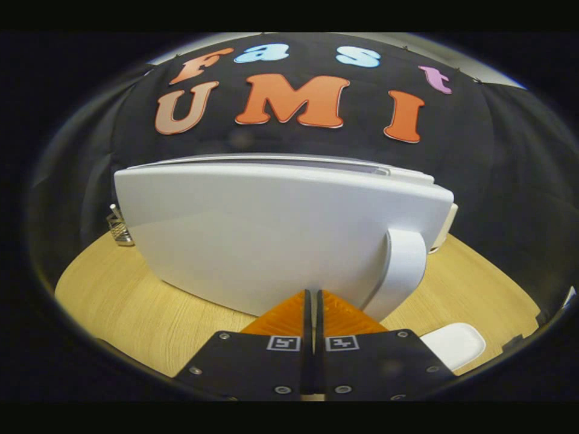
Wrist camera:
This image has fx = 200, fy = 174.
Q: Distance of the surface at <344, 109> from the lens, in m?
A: It's about 0.586 meters away.
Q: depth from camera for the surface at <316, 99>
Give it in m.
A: Estimated at 0.576 meters.
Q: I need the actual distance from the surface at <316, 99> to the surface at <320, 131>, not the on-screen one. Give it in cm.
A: Straight line: 14.0 centimeters.
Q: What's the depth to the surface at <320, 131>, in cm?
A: 63.0 centimeters, roughly.
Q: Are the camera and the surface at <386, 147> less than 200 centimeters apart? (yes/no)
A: Yes.
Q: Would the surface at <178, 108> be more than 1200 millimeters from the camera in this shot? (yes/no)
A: No.
